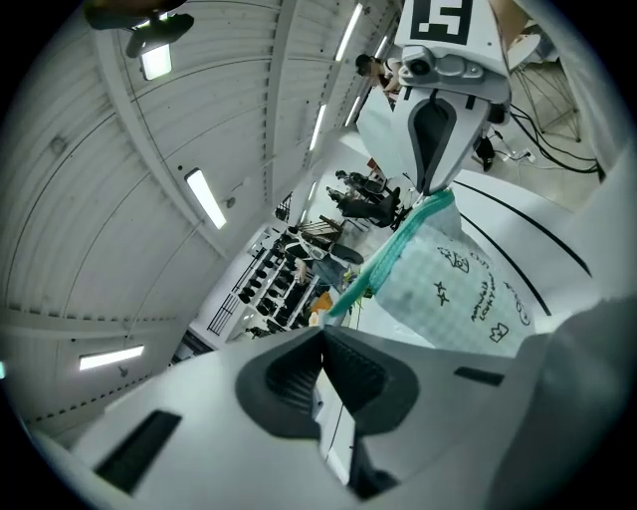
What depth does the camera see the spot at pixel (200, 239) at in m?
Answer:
2.15 metres
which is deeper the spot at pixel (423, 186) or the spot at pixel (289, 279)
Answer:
the spot at pixel (289, 279)
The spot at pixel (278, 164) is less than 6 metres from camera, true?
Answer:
yes
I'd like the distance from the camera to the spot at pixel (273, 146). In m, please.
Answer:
2.30 metres
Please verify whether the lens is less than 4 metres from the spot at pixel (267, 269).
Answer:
yes
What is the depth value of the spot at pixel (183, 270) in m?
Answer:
2.05 metres
